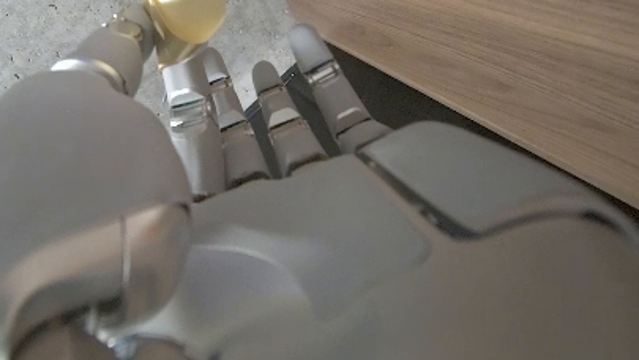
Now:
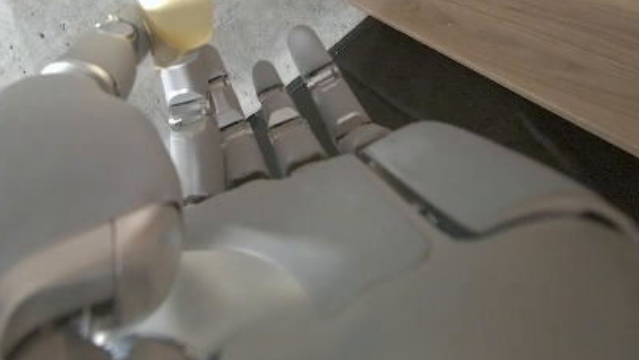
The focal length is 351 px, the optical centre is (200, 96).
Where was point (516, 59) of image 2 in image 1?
[453, 79]
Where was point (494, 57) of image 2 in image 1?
[434, 78]
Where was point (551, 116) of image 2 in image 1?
[488, 132]
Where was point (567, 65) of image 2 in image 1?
[496, 85]
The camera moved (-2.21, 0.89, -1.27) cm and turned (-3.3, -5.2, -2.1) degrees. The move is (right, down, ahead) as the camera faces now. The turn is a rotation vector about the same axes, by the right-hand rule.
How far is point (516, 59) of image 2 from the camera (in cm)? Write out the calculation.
Same point in image 1: (453, 79)
Lens distortion: small
Without the rotation = (453, 79) rotated by (3.3, 5.2, 2.1) degrees = (507, 67)
Disparity in x = 507 - 516 = -9 px, too small to triangulate
Depth by eye: about 41.3 cm
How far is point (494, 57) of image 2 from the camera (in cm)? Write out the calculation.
Same point in image 1: (434, 78)
Lens distortion: small
Without the rotation = (434, 78) rotated by (3.3, 5.2, 2.1) degrees = (485, 66)
Disparity in x = 485 - 494 = -9 px, too small to triangulate
Depth by eye: about 44.9 cm
